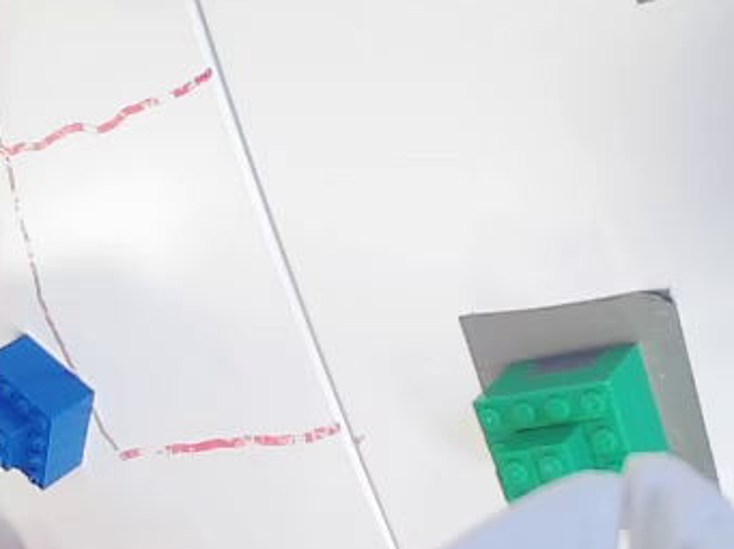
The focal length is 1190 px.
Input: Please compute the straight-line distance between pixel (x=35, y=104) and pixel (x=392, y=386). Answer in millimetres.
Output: Looks like 131 millimetres.
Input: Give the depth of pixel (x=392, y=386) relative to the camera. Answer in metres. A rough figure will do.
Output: 0.28 metres, roughly.
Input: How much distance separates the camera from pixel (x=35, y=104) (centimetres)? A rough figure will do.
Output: Pixel (x=35, y=104) sits about 32 centimetres away.
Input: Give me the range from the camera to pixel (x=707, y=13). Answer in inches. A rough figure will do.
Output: It's 8 inches away.
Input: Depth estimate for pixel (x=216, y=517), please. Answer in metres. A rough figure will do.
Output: About 0.34 metres from the camera.
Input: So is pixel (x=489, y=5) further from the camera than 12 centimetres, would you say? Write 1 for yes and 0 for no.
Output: 1
